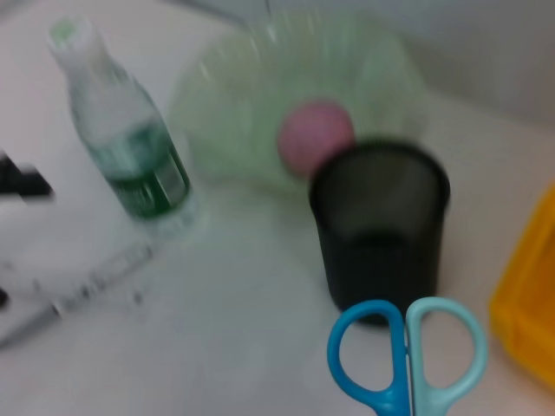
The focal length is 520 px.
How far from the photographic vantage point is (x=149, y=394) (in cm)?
36.9

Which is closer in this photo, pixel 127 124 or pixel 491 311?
pixel 491 311

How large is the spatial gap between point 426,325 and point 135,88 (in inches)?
10.20

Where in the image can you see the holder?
(381, 229)

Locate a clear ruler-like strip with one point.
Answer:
(96, 279)

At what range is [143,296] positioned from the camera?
420 millimetres

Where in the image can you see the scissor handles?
(408, 355)

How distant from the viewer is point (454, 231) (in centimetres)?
40.9

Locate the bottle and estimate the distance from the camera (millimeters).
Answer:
(131, 130), 365 millimeters

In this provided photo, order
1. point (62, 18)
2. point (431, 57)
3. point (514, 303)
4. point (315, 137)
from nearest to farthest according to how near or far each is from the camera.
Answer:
point (514, 303) → point (315, 137) → point (431, 57) → point (62, 18)

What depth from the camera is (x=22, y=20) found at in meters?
0.727

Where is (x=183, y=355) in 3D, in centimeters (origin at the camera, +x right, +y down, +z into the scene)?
(-7.2, 10.6, 38.3)

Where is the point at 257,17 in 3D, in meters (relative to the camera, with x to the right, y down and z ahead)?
(-0.029, -0.218, 0.600)

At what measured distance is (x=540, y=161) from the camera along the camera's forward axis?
436 mm

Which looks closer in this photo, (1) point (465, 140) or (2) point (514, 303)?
(2) point (514, 303)

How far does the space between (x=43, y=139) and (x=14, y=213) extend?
0.098 metres

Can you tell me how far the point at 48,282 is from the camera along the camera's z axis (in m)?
0.445

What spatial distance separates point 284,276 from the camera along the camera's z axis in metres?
0.410

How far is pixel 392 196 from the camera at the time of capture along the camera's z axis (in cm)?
33.9

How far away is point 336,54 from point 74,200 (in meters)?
0.287

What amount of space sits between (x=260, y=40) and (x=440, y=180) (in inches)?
11.36
